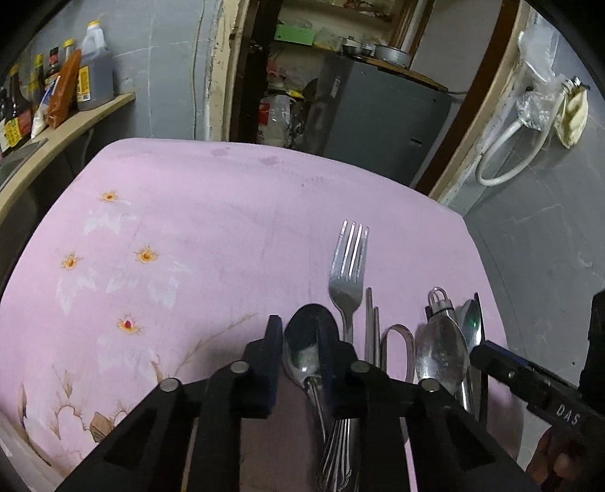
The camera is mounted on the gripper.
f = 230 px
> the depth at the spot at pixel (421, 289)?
16.8cm
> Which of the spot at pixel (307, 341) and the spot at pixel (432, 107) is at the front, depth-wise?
The spot at pixel (307, 341)
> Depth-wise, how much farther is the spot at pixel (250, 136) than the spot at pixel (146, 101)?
85.3cm
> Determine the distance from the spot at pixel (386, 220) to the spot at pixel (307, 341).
13.6cm
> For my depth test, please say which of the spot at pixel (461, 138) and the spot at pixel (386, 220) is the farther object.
The spot at pixel (461, 138)
